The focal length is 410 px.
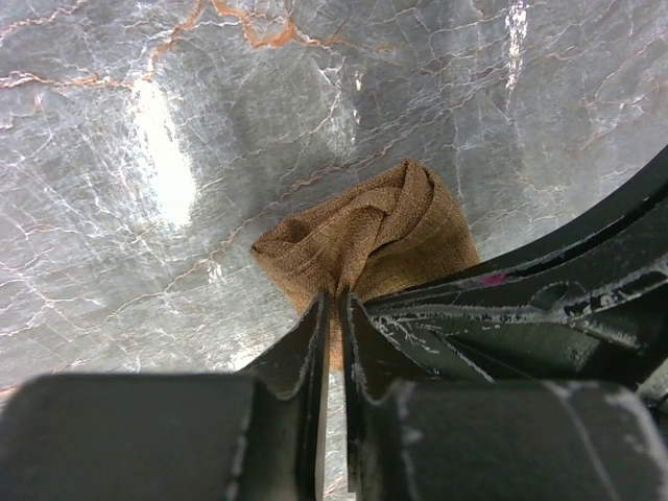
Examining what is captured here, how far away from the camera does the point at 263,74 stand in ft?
0.46

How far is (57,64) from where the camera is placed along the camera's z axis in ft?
0.41

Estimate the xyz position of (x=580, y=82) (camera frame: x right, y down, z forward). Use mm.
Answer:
(97, -68, 164)

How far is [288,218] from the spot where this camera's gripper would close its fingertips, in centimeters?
3.7

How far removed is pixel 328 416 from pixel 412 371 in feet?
0.52

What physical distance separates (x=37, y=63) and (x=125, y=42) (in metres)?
0.03

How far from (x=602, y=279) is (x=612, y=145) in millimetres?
127

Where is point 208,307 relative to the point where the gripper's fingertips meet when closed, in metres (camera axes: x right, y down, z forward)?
(-0.055, 0.005, 0.027)

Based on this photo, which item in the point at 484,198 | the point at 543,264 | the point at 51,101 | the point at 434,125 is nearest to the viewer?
the point at 543,264

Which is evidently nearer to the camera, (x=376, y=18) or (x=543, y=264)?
(x=543, y=264)

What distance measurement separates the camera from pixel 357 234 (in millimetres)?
144

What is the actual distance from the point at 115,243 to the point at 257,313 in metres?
0.06

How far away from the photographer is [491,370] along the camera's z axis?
0.408 feet

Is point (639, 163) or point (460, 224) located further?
point (639, 163)

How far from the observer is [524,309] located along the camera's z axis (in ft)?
0.33

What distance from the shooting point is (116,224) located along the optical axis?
152 millimetres

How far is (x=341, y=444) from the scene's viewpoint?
0.24m

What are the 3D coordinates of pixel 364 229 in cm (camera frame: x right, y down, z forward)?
(0.9, -0.8, 14.4)

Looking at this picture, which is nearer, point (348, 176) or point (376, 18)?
point (376, 18)

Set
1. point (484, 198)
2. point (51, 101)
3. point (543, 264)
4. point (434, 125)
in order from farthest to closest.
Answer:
1. point (484, 198)
2. point (434, 125)
3. point (51, 101)
4. point (543, 264)

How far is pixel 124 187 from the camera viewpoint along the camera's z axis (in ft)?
0.48

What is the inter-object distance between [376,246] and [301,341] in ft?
0.19

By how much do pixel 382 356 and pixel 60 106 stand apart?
0.13m

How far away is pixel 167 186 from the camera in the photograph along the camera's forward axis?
149 mm

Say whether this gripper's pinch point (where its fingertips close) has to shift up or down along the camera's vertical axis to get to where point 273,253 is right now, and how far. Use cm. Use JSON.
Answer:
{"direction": "up", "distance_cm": 1.8}

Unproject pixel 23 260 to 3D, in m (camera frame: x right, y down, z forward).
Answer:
(-0.118, 0.003, 0.151)

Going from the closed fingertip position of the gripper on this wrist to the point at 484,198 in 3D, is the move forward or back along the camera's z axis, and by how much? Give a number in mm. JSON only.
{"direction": "forward", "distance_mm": 30}
